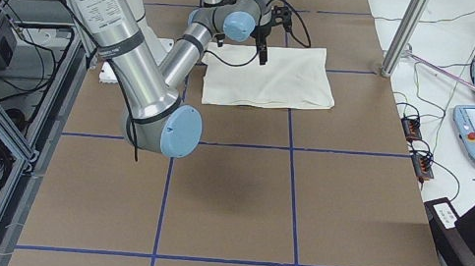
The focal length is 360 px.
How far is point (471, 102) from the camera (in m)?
1.487
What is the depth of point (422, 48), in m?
1.695
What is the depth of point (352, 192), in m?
1.141
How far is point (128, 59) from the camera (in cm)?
69.3
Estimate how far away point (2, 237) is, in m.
1.920
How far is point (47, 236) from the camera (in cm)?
105.0
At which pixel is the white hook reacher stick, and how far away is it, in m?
(409, 51), 1.658 m
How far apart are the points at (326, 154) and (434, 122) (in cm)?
54.8
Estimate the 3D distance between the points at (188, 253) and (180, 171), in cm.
28.0
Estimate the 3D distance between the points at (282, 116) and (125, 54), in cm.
75.0
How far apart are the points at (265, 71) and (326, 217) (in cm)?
64.2
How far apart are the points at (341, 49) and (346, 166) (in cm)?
59.6
